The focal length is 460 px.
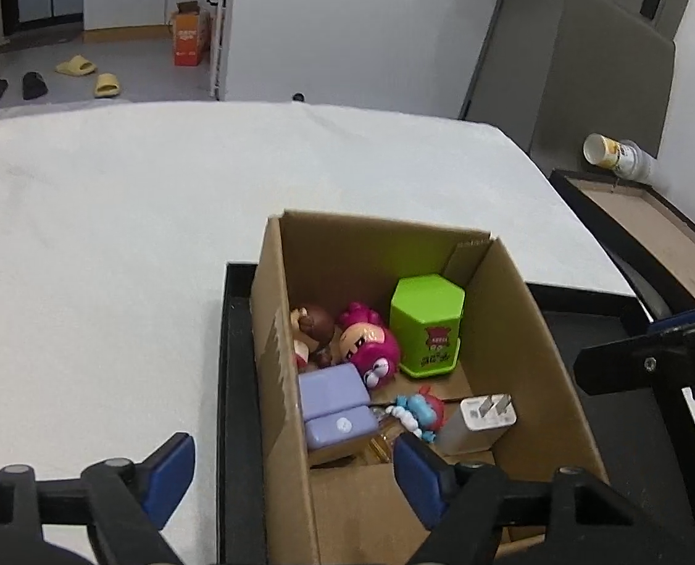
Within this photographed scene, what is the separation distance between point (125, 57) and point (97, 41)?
0.457 m

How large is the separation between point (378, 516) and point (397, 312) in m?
0.128

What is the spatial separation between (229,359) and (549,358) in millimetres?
204

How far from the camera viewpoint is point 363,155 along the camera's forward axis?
1.878ft

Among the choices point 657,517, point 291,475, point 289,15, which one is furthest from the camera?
point 289,15

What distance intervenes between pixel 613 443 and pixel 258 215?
38.9cm

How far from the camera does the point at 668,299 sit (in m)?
0.531

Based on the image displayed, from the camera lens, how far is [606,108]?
0.806 metres

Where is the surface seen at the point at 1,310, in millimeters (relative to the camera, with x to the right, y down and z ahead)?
(-274, 15, 292)

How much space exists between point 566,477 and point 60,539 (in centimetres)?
25.4

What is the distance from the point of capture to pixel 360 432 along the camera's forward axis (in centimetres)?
23.8

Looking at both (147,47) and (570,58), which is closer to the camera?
(570,58)

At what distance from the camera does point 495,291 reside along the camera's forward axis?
0.298 m

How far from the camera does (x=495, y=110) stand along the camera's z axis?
5.030 feet

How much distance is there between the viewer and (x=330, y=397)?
245 millimetres

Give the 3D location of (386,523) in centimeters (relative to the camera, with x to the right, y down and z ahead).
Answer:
(2.5, 13.7, 23.8)

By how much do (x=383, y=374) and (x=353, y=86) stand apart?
152.3cm

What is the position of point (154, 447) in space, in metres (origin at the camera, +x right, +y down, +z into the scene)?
(-0.117, 0.100, 0.250)

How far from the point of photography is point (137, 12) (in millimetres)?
2106

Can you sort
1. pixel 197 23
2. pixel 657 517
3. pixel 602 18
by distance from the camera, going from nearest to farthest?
pixel 657 517
pixel 602 18
pixel 197 23

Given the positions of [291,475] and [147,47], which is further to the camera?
[147,47]

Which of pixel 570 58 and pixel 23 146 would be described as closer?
pixel 23 146

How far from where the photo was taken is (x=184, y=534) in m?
0.216
